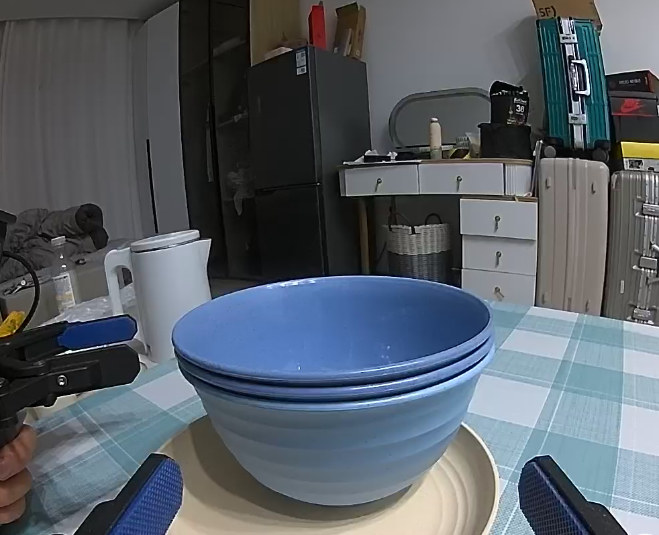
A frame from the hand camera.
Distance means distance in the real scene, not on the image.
<question>Determine the distance from the spot at pixel (346, 239) to the spot at pixel (109, 29).</question>
<answer>3.25 metres</answer>
<question>distance from camera to the spot at pixel (396, 60)?</question>
<answer>2.54 metres</answer>
<question>how far between the spot at pixel (595, 251) and the spot at pixel (228, 9)</question>
<answer>3.02 metres</answer>
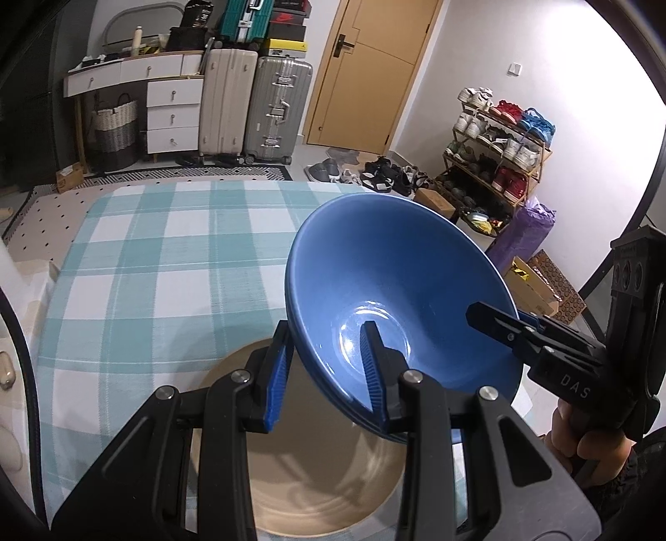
<question>Determine the distance from the spot at pixel (309, 424) to the spot at pixel (192, 120).</question>
<answer>1.89 metres</answer>
<question>distance from camera to the spot at pixel (192, 120)?</question>
<answer>1.43 metres</answer>
<question>how far between the spot at pixel (146, 275) and the spot at pixel (450, 329)</question>
<answer>0.45 metres</answer>
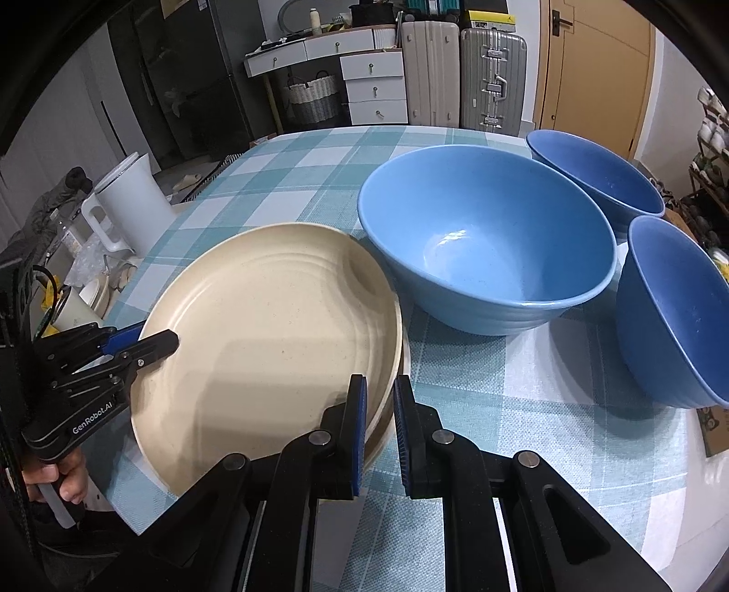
<question>Determine the distance from the spot at pixel (588, 283) to the spot at pixel (197, 417).</question>
<answer>0.25 metres</answer>
<question>distance from camera to the spot at pixel (192, 123)?</question>
<answer>1.61 metres</answer>
<question>how far between the spot at pixel (172, 330) and the spot at pixel (501, 340)</question>
<answer>0.24 metres</answer>
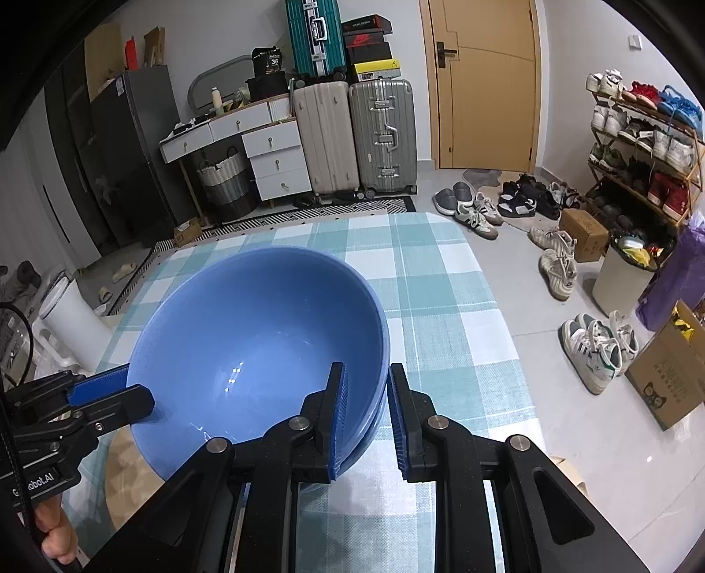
<question>Determine the distance from the spot at pixel (351, 104) to the spot at pixel (534, 409).</question>
<answer>1.75 metres</answer>
<question>distance from camera to the spot at pixel (243, 139)?</question>
<answer>1.43 metres</answer>
<question>how far between the spot at pixel (243, 139) and the spot at pixel (562, 249)</question>
<answer>2.01 metres</answer>
